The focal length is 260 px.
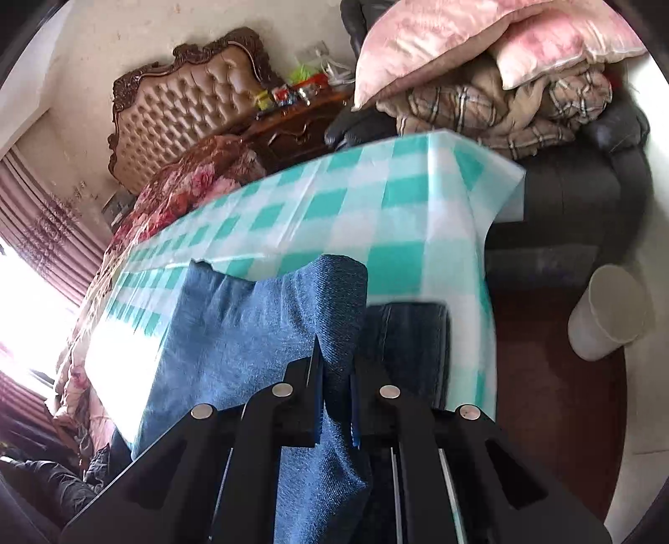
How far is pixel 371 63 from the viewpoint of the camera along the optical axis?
0.399 metres

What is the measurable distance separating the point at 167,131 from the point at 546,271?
7.399 feet

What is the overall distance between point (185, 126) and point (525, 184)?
1.907 metres

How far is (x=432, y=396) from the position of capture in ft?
0.455

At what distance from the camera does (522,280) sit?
599mm

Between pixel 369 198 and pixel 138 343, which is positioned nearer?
pixel 369 198

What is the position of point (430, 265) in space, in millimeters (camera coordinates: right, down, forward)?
(81, -11, 211)

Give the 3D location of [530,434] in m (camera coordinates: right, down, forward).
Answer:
(0.552, 0.440, 0.474)

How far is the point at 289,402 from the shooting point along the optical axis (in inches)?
2.96

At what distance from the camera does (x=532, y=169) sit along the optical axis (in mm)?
380

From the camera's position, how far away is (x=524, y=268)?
55.9cm

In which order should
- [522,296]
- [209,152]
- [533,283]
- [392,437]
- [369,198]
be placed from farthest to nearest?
[209,152] > [522,296] > [533,283] > [369,198] > [392,437]

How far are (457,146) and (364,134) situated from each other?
0.251 meters

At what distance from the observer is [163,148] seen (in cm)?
150.9

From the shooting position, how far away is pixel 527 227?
44.5 centimetres

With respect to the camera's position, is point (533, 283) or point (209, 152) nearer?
point (533, 283)

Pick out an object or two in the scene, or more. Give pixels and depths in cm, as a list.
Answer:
- tufted brown headboard (183, 96): 112.6 cm
- bench (376, 201): 29.4 cm

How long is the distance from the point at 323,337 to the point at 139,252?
3.309 ft
